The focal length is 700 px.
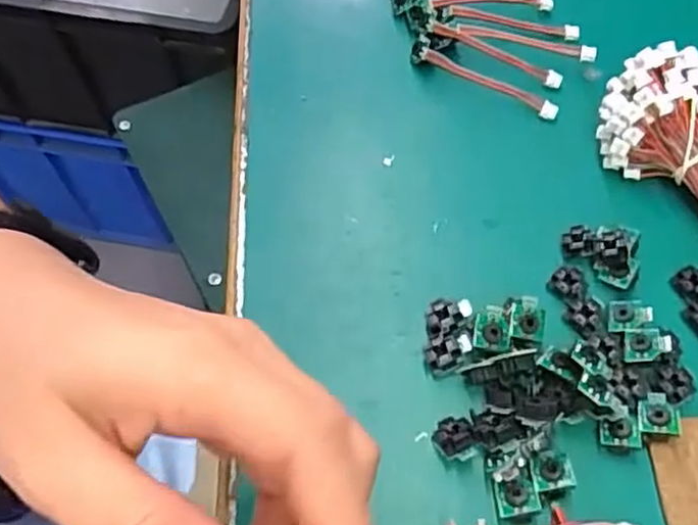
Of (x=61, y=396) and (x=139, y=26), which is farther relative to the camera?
(x=139, y=26)

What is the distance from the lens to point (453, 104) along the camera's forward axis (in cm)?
35.6

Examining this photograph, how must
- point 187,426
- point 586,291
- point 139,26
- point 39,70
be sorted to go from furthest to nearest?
point 39,70 → point 139,26 → point 586,291 → point 187,426

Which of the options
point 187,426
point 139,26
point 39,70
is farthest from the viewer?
point 39,70

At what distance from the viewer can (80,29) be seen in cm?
74.7

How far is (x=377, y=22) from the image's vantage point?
390 millimetres

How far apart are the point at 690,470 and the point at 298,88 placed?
9.86 inches

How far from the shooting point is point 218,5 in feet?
2.348

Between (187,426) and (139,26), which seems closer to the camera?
(187,426)

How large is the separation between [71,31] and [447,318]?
63.0 cm

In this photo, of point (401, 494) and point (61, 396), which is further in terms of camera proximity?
point (401, 494)

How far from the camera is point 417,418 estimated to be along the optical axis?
28.3cm

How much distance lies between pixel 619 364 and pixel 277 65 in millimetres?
227

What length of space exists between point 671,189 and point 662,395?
106 mm

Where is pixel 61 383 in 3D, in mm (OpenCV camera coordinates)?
(-67, 27, 174)

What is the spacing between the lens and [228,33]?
71.5cm

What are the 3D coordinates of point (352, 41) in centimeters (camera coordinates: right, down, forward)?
(0.2, -12.4, 38.1)

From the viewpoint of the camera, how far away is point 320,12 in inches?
15.62

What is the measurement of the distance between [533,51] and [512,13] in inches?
1.29

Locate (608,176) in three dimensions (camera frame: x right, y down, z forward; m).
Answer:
(0.128, -0.043, 0.333)

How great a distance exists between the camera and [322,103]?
0.361 metres

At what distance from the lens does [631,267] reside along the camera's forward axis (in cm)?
29.8

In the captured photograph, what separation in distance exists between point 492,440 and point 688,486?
0.075m
